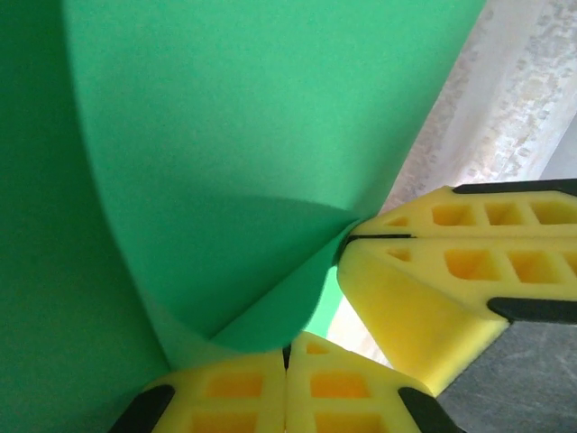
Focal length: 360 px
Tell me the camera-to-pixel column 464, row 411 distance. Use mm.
83 mm

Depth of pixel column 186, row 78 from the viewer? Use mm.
47 mm

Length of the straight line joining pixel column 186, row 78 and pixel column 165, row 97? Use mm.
4 mm

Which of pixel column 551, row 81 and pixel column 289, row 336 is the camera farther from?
pixel column 551, row 81

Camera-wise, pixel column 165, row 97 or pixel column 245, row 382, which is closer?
pixel column 165, row 97

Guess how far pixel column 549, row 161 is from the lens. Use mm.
504 mm

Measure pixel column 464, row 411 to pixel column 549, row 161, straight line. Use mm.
557 mm

